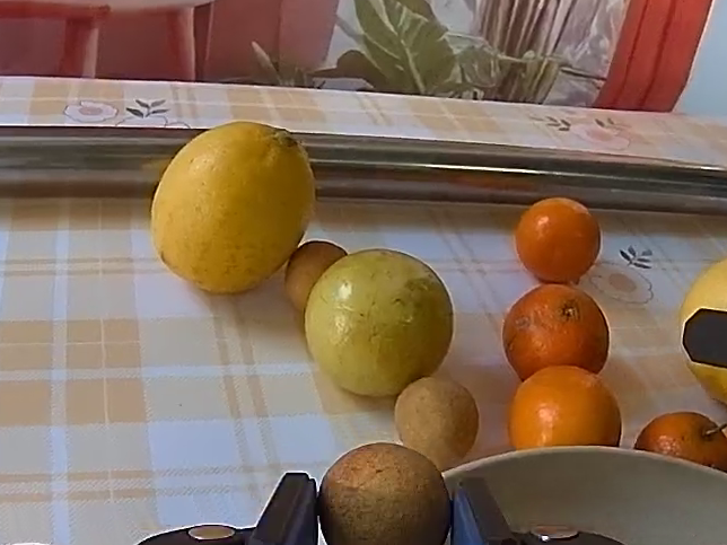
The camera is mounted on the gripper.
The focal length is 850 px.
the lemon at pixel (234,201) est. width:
5 cm.
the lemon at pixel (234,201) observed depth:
27 cm.
